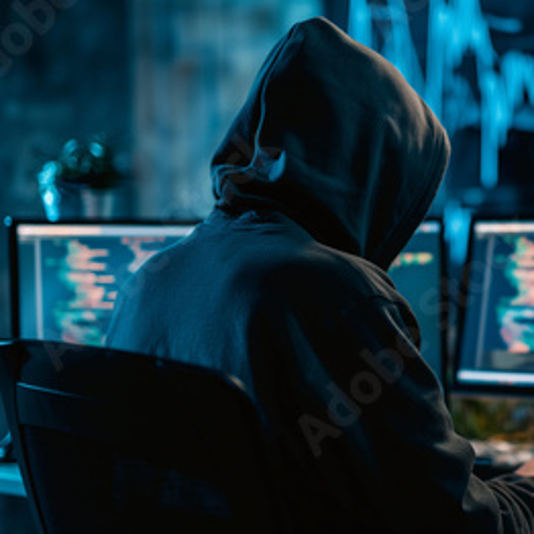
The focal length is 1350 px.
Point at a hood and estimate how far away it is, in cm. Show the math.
Location: (333, 145)
Endpoints: (257, 76), (418, 223)
Apparent span = √((418 − 257)² + (223 − 76)²) = 218 px
Physical span ≈ 26.5 cm
Distance from the camera = focal length × physical span / apparent span = 1350 × 26.5 / 218 = 164.1 cm
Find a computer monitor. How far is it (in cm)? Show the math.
Location: (117, 251)
Endpoints: (11, 272), (443, 288)
Apparent span = √((443 − 11)² + (288 − 272)²) = 432 px
Physical span ≈ 76.4 cm
Distance from the camera = focal length × physical span / apparent span = 1350 × 76.4 / 432 = 238.8 cm
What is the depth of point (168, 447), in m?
1.37
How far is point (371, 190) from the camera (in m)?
1.66
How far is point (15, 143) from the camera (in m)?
2.75
